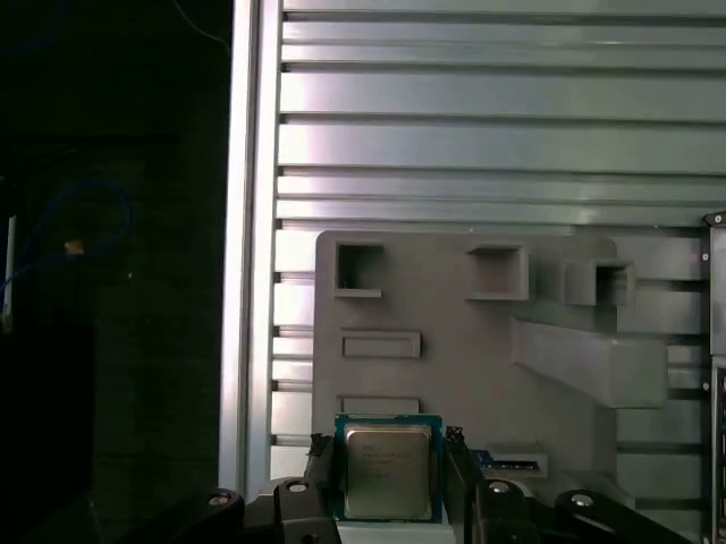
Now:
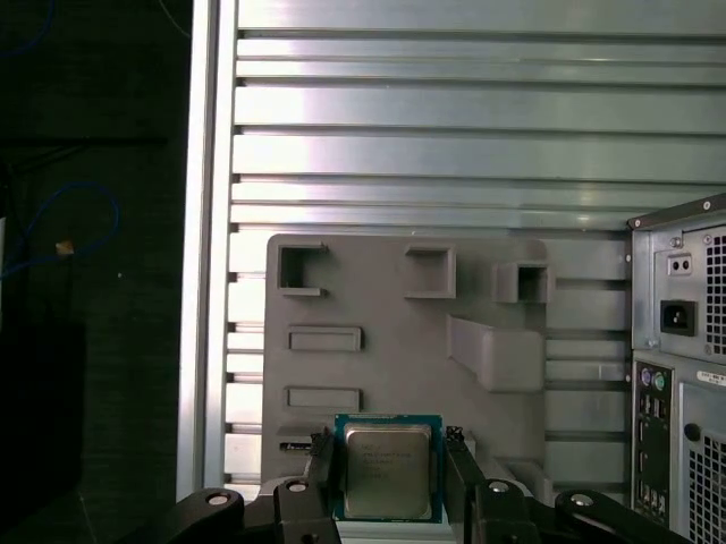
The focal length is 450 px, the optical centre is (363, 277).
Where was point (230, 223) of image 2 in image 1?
[276, 219]
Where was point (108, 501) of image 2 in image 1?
[118, 506]
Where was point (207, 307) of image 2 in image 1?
[249, 310]
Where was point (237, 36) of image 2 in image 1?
[282, 19]
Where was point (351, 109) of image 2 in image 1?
[405, 97]
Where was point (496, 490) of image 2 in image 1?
on the gripper
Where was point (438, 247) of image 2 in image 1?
[509, 245]
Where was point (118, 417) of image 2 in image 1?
[129, 421]
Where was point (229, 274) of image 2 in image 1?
[274, 274]
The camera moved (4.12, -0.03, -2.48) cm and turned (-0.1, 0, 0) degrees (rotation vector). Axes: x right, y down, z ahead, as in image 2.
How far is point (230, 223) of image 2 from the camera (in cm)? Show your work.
Match in image 1: (276, 219)
Lens distortion: small
With the camera's turn undone = (276, 219) rotated by (0.1, 0, 0) degrees = (276, 218)
Parallax in x = 276 - 230 = 46 px
Pixels from centre = 276 - 363 = -87 px
Depth = (focal length × move right - pixels from centre × move ahead) / parallax = (450 × 4.12 - (-87) × (-2.48)) / 46 = (1854 - 215.76) / 46 = 1638.24 / 46 = 35.6 cm
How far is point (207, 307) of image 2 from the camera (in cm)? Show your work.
Match in image 1: (249, 310)
Lens distortion: small
With the camera's turn undone = (249, 310) rotated by (0.1, 0, 0) degrees = (249, 309)
Parallax in x = 249 - 207 = 42 px
Pixels from centre = 249 - 363 = -114 px
Depth = (focal length × move right - pixels from centre × move ahead) / parallax = (450 × 4.12 - (-114) × (-2.48)) / 42 = (1854 - 282.72) / 42 = 1571.28 / 42 = 37.4 cm
